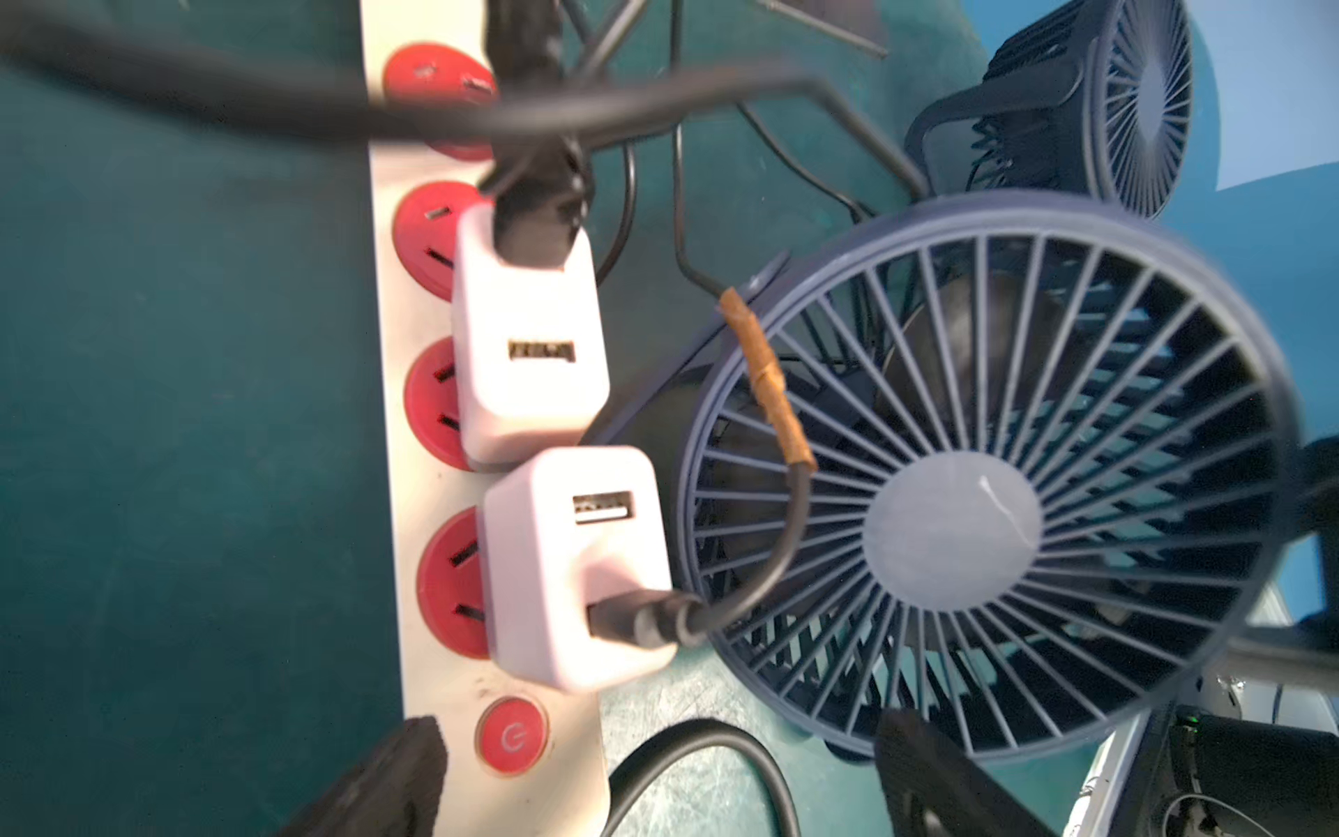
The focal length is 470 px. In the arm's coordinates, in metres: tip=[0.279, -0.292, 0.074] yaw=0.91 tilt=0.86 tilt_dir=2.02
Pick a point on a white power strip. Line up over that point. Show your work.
White power strip: at (551, 797)
Going straight down, the gripper lands at: (575, 655)
Error right in the picture ~ -0.013 m
Error up in the picture ~ -0.026 m
Picture right, in the arm's axes = (cos(yaw), sin(yaw)) = (cos(0.91), sin(0.91)) = (0.614, 0.790)
Picture up, in the arm's axes = (-sin(yaw), cos(yaw)) = (-0.790, 0.614)
Move = error right * picture right + error up * picture up = -0.013 * (0.614, 0.790) + (-0.026) * (-0.790, 0.614) = (0.013, -0.026) m
Goal = tip + move = (0.279, -0.292) + (0.013, -0.026) = (0.292, -0.318) m
Length of the move = sqrt(0.013**2 + (-0.026)**2) = 0.029 m
Already lined up (within 0.02 m)? 0.029 >= 0.02, so no
